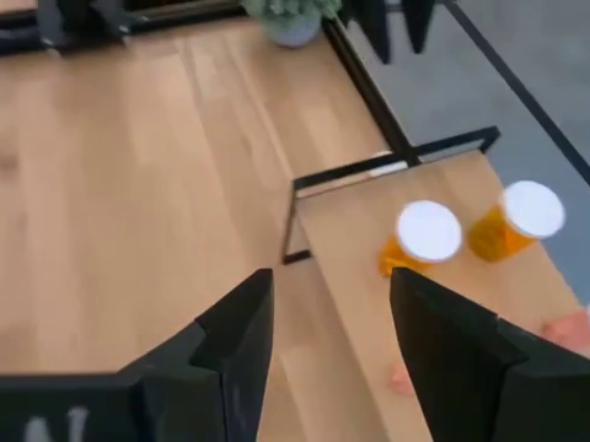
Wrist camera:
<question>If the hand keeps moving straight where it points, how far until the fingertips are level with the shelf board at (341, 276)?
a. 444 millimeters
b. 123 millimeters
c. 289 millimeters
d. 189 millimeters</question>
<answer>d</answer>
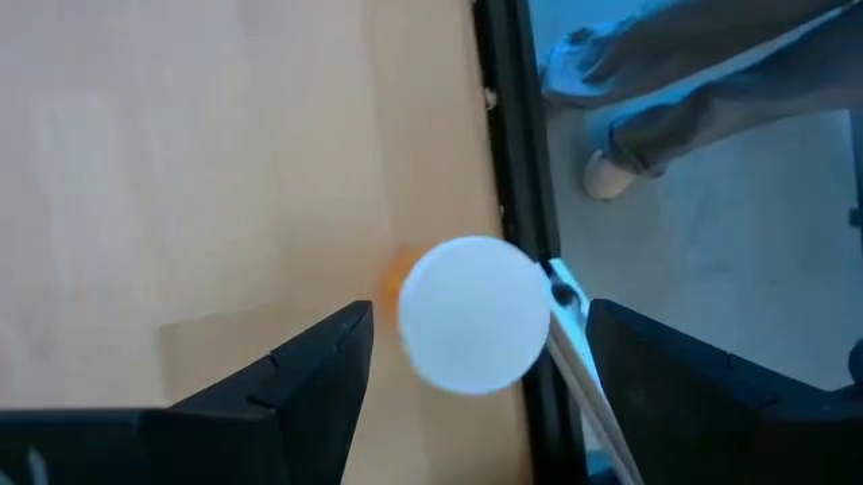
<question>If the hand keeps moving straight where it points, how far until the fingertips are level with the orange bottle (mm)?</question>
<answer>11 millimeters.</answer>
